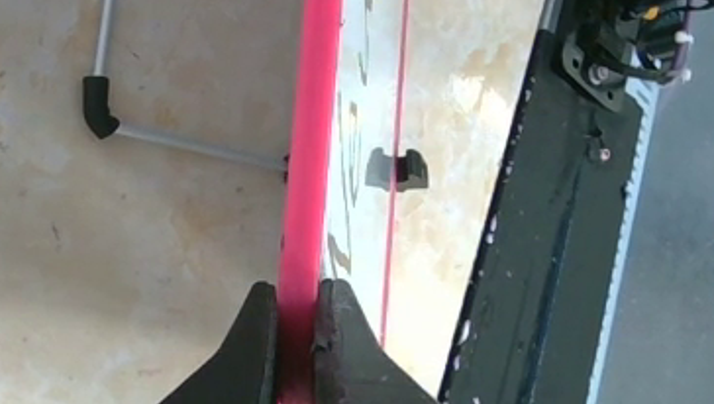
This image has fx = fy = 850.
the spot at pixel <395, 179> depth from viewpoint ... 0.420 m
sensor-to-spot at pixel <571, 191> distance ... 0.558 m
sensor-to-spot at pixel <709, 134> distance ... 0.683 m
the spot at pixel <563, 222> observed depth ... 0.549 m
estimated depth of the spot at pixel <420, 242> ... 0.467 m
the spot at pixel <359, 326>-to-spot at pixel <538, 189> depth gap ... 0.417 m
